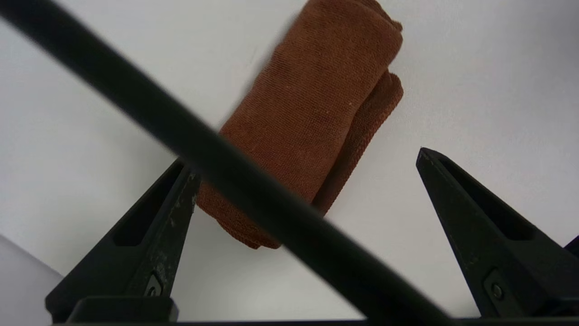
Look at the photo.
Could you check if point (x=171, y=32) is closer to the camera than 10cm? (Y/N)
N
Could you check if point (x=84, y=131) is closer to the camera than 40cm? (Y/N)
Y
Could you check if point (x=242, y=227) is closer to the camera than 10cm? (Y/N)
N
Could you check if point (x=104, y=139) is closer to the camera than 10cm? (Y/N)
N
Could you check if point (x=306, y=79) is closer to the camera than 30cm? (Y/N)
Y
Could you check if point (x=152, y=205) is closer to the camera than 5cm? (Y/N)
N
